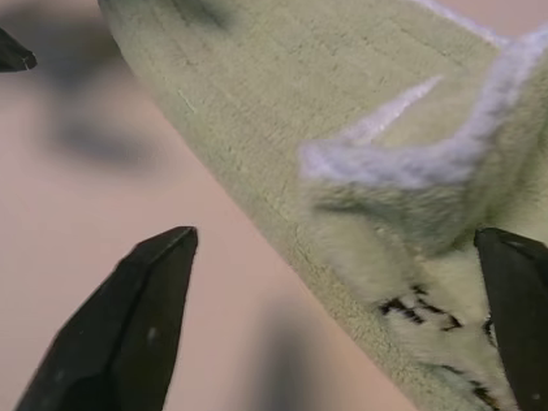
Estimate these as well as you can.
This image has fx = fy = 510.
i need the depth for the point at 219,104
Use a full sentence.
Relative to the camera, the point at 219,104 sits at a depth of 22.3cm.
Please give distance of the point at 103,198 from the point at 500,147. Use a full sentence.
From the point at 103,198 to the point at 500,147 it is 14.9cm.
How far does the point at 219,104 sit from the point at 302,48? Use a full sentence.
The point at 302,48 and the point at 219,104 sit about 4.8cm from each other.
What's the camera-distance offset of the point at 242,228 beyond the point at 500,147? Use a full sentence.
Subtracting the depth of the point at 500,147 from that of the point at 242,228 gives 4.3cm.
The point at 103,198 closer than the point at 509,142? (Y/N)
N
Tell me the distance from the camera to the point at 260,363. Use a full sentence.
From where the picture was taken, the point at 260,363 is about 15.8cm away.
